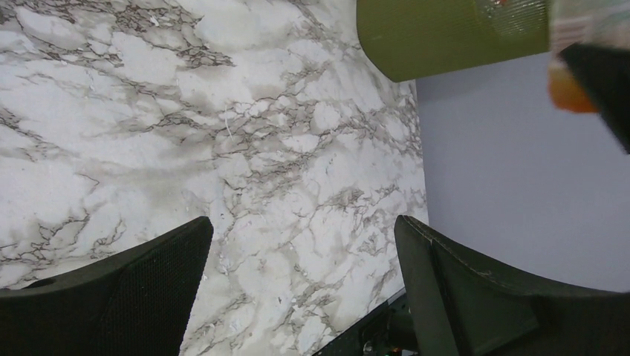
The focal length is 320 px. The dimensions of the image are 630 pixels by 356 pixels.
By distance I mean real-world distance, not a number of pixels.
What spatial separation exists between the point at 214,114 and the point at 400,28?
371 millimetres

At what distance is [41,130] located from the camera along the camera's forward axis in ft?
0.752

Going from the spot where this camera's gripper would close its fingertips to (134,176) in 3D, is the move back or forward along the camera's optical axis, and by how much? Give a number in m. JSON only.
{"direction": "forward", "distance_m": 0.126}

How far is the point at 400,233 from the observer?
0.140 meters

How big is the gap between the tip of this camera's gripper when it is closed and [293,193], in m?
0.281

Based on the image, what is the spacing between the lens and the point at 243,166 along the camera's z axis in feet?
1.209

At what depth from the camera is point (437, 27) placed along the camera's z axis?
0.515 meters

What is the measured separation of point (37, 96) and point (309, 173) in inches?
11.86

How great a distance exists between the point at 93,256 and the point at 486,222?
76.7 cm

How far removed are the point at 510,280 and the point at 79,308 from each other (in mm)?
95

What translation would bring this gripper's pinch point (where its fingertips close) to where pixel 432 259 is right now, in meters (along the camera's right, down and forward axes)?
(0.044, 0.007, -0.046)

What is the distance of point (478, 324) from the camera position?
0.076 m

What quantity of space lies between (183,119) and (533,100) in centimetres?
70.3

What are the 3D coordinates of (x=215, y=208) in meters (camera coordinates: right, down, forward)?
(-0.107, 0.028, 0.336)

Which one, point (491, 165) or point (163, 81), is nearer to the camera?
point (163, 81)

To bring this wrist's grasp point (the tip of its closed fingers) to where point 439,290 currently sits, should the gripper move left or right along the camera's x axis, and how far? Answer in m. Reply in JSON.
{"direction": "right", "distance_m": 0.045}

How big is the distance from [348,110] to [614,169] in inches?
20.74

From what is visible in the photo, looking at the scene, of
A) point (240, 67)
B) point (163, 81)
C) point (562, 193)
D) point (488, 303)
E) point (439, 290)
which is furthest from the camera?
point (562, 193)

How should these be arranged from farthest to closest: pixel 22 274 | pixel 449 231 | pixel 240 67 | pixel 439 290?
1. pixel 449 231
2. pixel 240 67
3. pixel 22 274
4. pixel 439 290

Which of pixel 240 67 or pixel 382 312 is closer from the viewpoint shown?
pixel 240 67

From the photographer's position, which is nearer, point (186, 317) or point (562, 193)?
point (186, 317)

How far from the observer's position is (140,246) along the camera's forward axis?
0.340 feet

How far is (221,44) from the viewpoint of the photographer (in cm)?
35.6

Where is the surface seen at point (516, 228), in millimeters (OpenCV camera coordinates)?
(448, 106, 720)

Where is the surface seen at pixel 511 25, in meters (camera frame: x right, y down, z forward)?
(0.293, -0.237, 0.482)

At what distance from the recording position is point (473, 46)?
0.538 metres

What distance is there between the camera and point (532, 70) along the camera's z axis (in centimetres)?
67.7
